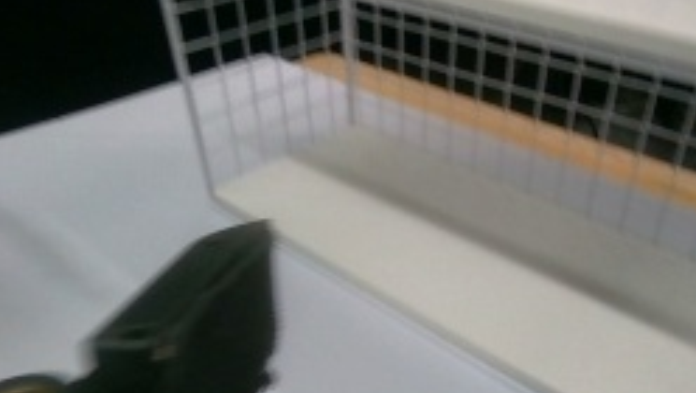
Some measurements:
Prompt: Depth to the point at (x=279, y=371), please. [inches] No need to be exact. Number only.
Response: 13

Prompt: What distance separates the point at (x=683, y=310) from the camera? [inches] No need to be exact. Number only.
Response: 13

Prompt: Range to the point at (x=470, y=144)? [inches] No need to be exact. Number only.
Response: 22

Prompt: Which is nearer to us in this shot, the point at (x=32, y=391) or the point at (x=649, y=282)?
Response: point at (x=32, y=391)

Prompt: How far is the point at (x=402, y=99) from me, looking through this camera? [inches] No need to be exact. Number only.
Response: 25

Prompt: Compute the depth of the point at (x=102, y=189) in camera coordinates. [inches] No need to be exact. Number only.
Response: 20

